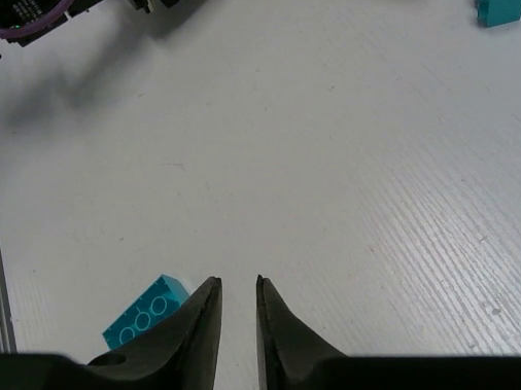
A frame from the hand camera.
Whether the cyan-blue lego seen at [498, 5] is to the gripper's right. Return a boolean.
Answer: true
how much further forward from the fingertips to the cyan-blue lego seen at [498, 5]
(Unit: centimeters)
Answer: 19.1cm
